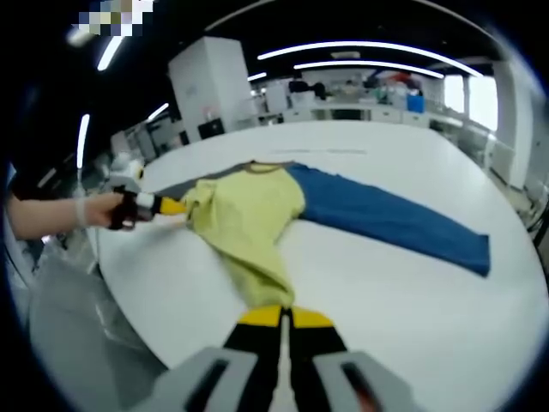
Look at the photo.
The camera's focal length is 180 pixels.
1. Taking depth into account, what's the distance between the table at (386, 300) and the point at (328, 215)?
14.2 cm.
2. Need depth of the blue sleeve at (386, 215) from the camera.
22.7 cm.
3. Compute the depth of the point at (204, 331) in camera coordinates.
14.6 cm.
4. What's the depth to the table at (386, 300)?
13.9 cm.
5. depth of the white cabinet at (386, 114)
165.6 cm.
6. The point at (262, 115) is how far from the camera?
226.8 cm.
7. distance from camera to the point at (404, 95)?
167.0 cm.
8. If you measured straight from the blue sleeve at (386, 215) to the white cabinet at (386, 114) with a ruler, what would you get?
225.0 cm.
